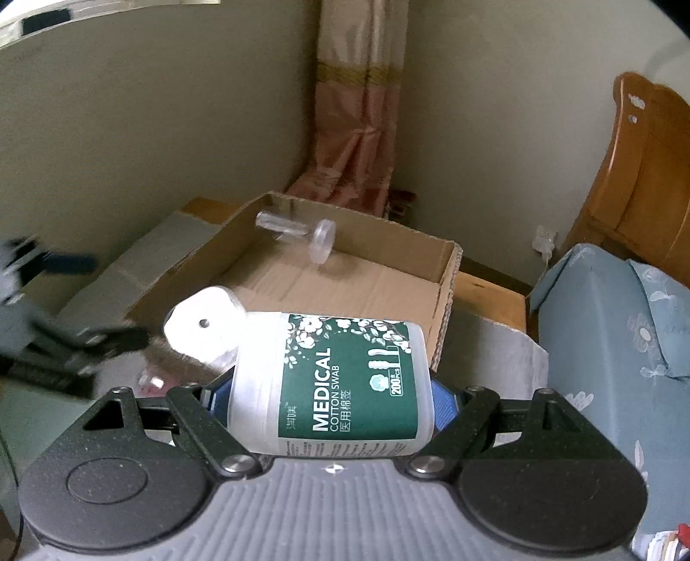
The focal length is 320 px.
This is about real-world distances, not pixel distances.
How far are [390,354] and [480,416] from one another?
0.168 feet

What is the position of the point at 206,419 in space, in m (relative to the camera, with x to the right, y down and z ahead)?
(-0.032, 0.031, 0.073)

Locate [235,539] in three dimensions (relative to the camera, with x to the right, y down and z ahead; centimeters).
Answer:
(-1.5, 3.6, 3.6)

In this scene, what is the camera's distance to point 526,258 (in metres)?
1.11

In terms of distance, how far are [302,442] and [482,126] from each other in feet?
3.67

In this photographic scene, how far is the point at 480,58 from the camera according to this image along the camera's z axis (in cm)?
73.3

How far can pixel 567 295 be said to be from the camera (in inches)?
29.48

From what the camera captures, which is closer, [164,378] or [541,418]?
[541,418]

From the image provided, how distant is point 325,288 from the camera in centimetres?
36.3

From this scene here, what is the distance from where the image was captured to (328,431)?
4.08 inches

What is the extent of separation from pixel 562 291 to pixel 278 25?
1052 millimetres

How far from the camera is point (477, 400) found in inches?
3.29

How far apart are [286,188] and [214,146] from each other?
1.198 feet

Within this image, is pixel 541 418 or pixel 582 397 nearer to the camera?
pixel 541 418

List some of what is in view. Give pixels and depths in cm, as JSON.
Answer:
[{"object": "green label", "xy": [349, 380], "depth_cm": 11.3}]

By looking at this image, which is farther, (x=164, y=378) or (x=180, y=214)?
(x=180, y=214)

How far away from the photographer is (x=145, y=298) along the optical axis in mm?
252

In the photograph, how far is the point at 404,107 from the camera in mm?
958
